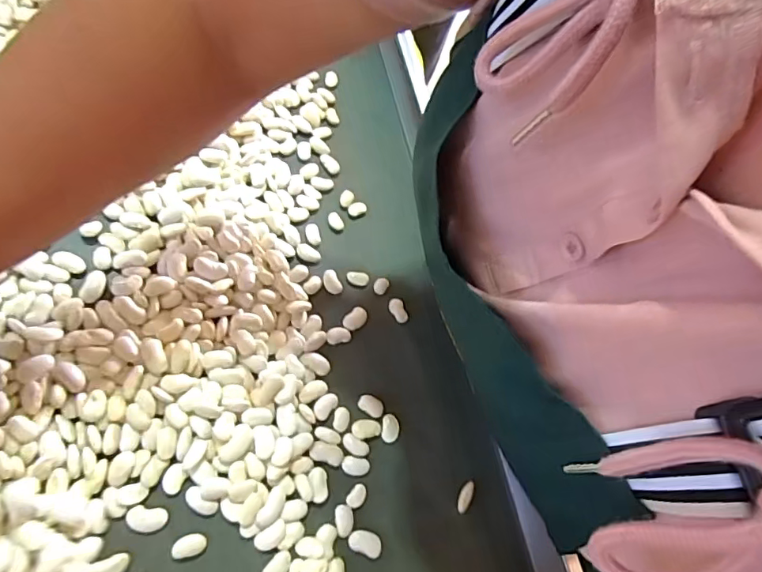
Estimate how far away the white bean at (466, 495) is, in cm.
37.0
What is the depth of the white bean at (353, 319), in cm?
40.7
